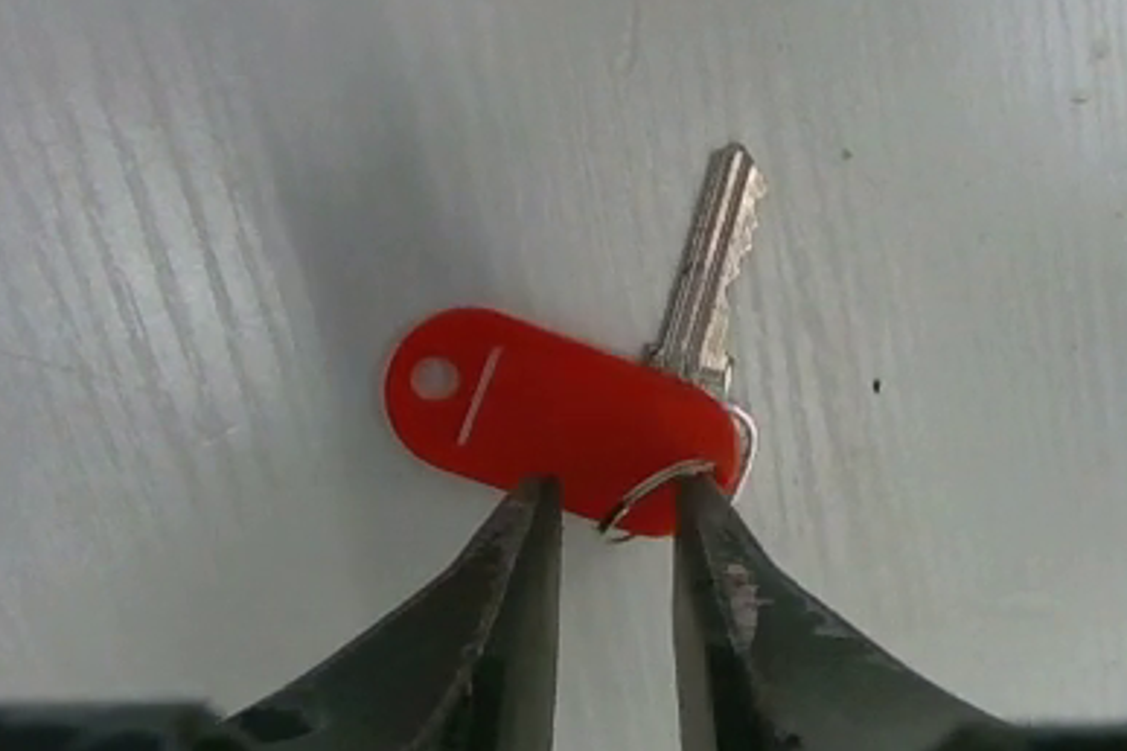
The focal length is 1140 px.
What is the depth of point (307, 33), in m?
0.134
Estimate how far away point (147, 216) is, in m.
0.136
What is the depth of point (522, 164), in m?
0.143
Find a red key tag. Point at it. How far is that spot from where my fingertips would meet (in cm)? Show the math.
Where the fingertips would meet: at (610, 500), depth ≈ 14.9 cm
Red key tag: at (505, 400), depth ≈ 14.8 cm
Forward = object depth - fingertip depth = 14.8 - 14.9 = -0.1 cm
Right of the fingertips ≈ -1.4 cm
Down from the fingertips ≈ -1.3 cm
Straight-line distance = √(forward² + right² + down²) = √((-0.1)² + (-1.4)² + (-1.3)²) = 1.9 cm
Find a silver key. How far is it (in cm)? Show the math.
Pixel: (691, 342)
Edge pixels: (685, 377), (756, 164)
Size in the image = √((756 - 685)² + (377 - 164)²) = 225 px
Actual size ≈ 3.0 cm
Distance = focal length · actual size / size in the image = 1140 · 3.0 / 225 = 15.2 cm
